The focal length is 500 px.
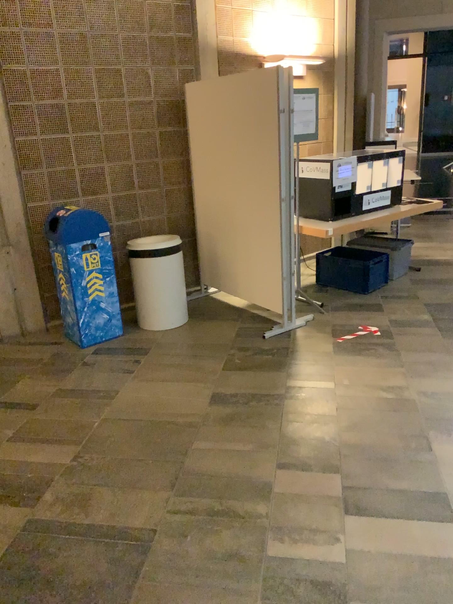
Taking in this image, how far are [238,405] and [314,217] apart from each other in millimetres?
2120

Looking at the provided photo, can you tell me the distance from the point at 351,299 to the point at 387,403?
176 centimetres

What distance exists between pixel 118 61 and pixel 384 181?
2593mm

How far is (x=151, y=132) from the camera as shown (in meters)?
4.41

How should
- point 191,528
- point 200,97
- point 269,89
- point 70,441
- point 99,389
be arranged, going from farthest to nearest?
1. point 200,97
2. point 269,89
3. point 99,389
4. point 70,441
5. point 191,528

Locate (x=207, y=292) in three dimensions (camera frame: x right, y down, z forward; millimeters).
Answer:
(-172, -27, 4840)

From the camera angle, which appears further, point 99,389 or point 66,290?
point 66,290

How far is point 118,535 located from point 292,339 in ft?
6.87

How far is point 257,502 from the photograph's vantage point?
220cm

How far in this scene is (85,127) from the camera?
13.5 ft

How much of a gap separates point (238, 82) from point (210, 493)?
289 cm

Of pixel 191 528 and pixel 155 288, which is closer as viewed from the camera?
pixel 191 528

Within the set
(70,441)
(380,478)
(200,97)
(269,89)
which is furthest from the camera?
(200,97)

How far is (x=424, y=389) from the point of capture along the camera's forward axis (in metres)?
3.01

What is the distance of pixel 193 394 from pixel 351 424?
99 centimetres

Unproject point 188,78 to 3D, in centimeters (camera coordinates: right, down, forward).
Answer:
(-33, -195, 449)

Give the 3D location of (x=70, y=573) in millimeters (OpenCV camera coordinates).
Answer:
(-588, 1057, 1908)

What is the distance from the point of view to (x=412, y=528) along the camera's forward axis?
2.00 metres

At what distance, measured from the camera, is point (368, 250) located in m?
4.96

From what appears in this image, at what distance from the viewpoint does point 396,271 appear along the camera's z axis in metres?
4.96

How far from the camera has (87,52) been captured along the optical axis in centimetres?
397

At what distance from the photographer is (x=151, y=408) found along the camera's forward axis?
3.01m

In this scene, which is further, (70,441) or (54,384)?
(54,384)
